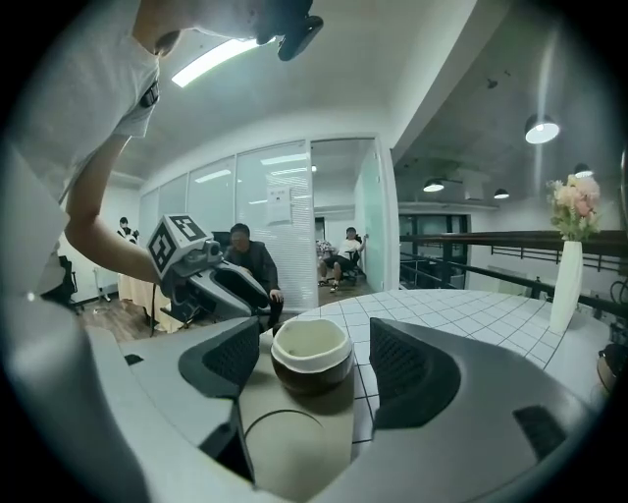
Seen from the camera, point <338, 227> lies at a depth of 159.2 inches.
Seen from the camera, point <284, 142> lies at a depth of 67.3 inches.
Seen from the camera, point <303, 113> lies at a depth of 64.5 inches.
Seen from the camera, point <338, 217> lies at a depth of 158.3 inches.
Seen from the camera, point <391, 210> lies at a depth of 63.4 inches.
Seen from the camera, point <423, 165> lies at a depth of 122.5 inches.
